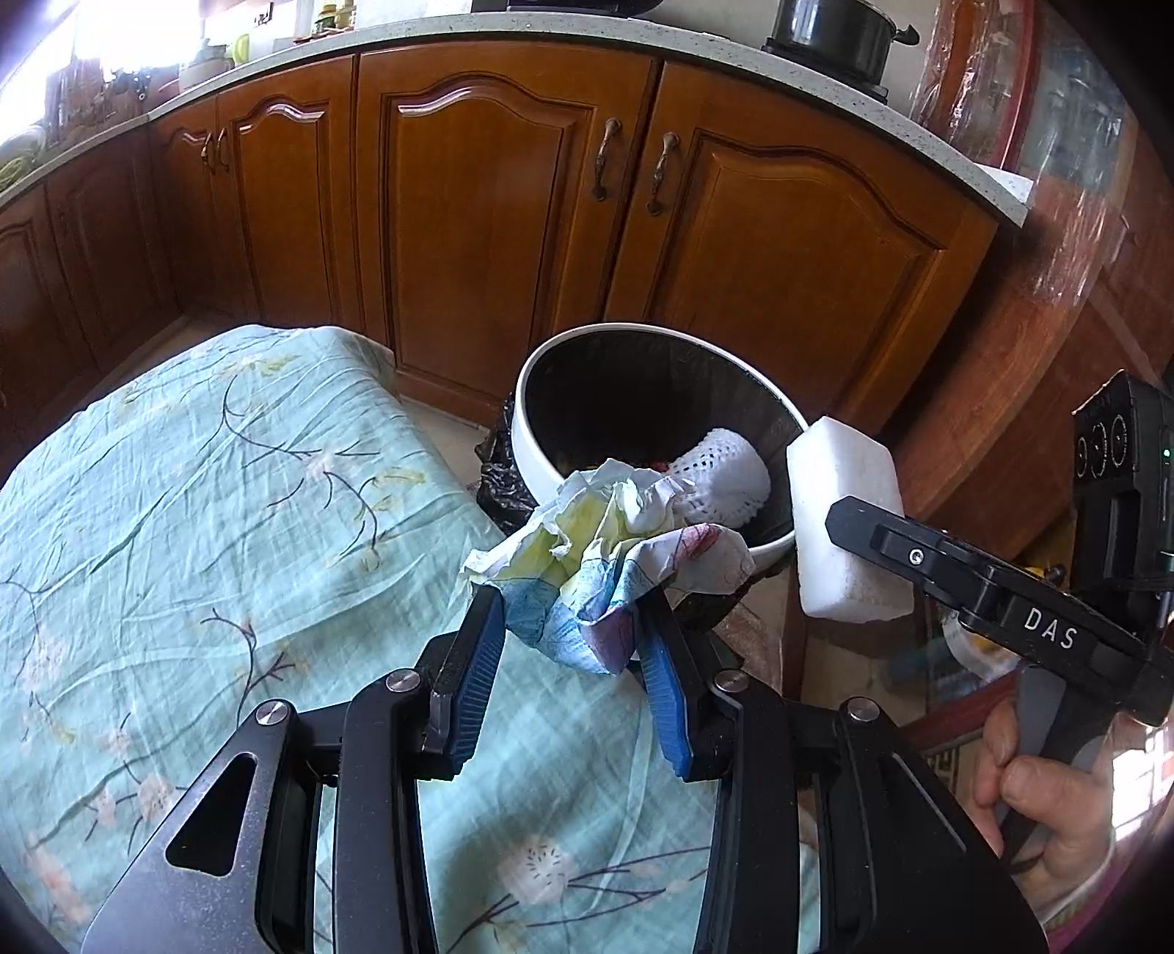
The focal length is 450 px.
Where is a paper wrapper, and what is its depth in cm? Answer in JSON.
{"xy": [609, 538], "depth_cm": 10.8}
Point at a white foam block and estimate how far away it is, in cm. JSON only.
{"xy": [833, 461], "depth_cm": 15.6}
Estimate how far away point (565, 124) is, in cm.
43.2
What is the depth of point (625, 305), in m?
0.594
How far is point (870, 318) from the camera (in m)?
0.461
